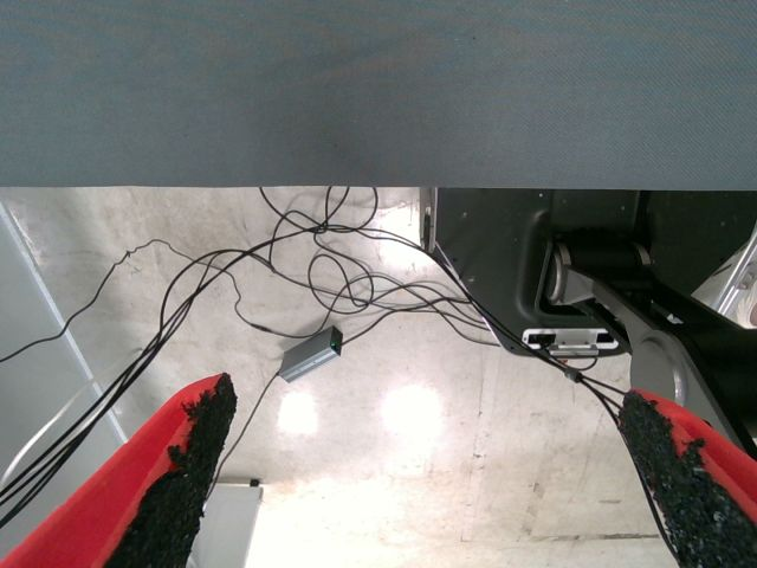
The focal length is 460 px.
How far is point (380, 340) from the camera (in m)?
1.46
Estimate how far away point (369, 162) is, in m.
0.21
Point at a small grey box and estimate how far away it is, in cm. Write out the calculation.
Pixel: (322, 348)
Endpoints: (279, 371), (342, 336)
Apparent size = √((342 − 279)² + (371 − 336)²) = 72 px
True size ≈ 21.8 cm
Depth = focal length × true size / apparent size = 460 × 21.8 / 72 = 139.3 cm
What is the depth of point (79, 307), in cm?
140.0
